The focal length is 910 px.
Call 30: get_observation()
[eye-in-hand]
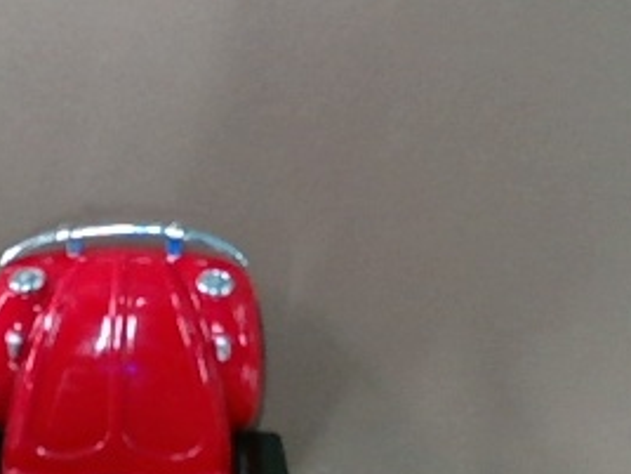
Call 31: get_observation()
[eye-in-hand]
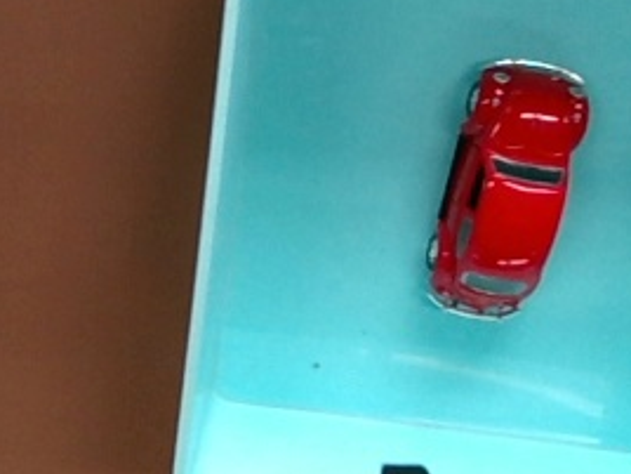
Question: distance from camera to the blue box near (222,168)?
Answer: 316 millimeters

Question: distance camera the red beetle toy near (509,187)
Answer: 377 millimeters

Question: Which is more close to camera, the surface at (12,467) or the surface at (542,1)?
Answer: The surface at (542,1)

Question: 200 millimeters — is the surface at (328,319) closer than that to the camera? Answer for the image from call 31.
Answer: No

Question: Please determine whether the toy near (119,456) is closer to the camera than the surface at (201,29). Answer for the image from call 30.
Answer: Yes

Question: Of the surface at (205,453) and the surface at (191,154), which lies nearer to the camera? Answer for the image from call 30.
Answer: The surface at (205,453)

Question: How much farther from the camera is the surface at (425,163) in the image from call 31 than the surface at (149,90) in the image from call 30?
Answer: 249 millimeters

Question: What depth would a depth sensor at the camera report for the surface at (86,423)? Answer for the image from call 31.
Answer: 444 millimeters

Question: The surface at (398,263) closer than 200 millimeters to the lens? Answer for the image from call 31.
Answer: No

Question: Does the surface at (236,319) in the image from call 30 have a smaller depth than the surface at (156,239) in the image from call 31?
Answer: Yes

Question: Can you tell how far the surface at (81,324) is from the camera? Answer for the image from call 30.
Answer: 134 millimeters

